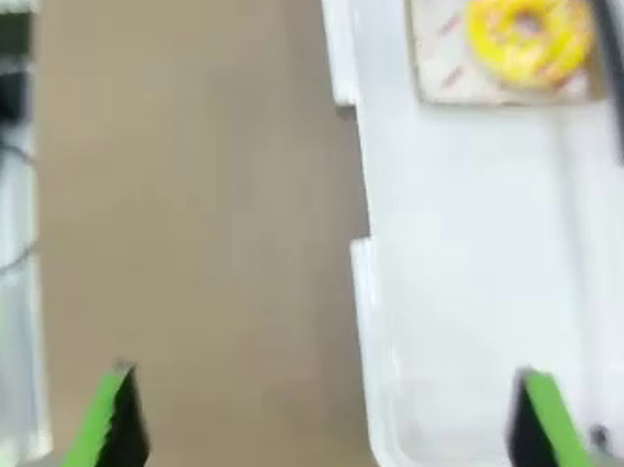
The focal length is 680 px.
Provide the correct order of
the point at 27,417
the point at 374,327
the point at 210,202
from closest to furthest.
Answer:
the point at 374,327 < the point at 210,202 < the point at 27,417

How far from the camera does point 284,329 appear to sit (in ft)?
1.614

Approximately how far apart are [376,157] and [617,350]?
0.747ft

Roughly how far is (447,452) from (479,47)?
28.9cm

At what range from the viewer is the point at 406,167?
0.485 meters

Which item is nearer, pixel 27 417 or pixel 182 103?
pixel 182 103

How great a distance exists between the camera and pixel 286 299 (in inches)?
19.46

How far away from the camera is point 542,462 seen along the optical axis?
121 mm

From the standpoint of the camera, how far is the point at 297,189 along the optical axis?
19.74 inches

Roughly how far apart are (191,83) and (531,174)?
269mm

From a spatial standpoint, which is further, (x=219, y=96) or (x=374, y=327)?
(x=219, y=96)

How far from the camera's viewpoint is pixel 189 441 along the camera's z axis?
0.490m

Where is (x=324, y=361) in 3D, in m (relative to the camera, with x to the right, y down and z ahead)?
(0.009, 0.093, 0.487)

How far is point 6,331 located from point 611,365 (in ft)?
1.897

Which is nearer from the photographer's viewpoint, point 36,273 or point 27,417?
point 36,273

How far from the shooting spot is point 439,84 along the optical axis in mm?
482

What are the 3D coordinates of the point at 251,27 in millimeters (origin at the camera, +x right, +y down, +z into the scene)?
(-48, -163, 518)

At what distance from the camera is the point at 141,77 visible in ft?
1.715

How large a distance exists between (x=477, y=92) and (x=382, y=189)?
0.330 feet

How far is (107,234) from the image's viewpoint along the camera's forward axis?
0.512m

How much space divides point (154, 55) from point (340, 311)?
0.822ft

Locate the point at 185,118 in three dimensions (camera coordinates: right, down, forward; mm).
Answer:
(-98, -89, 515)

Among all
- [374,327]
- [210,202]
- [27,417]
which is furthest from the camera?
[27,417]
